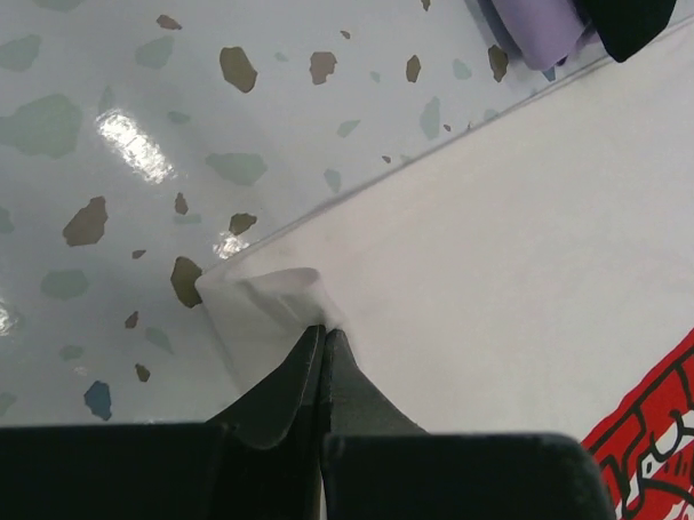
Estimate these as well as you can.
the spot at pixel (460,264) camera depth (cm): 24.3
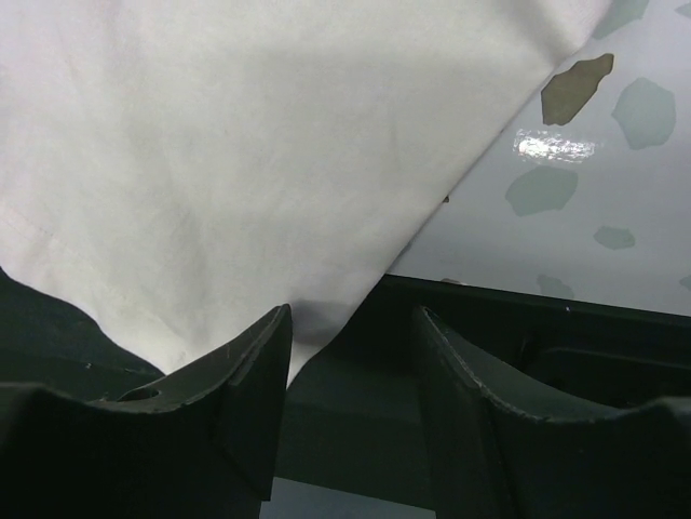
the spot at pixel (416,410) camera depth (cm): 16.7
